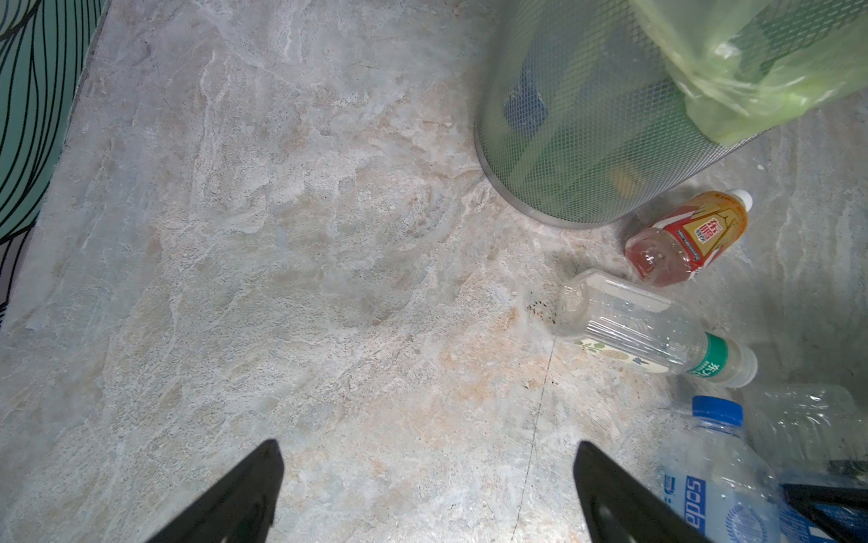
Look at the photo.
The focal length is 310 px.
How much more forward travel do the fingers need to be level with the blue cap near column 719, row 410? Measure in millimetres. Roughly 117 mm ahead of the tips.
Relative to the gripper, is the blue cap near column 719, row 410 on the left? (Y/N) N.
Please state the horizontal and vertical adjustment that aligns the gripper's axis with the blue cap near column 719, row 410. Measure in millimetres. The gripper should go 246 mm to the right and 117 mm down.
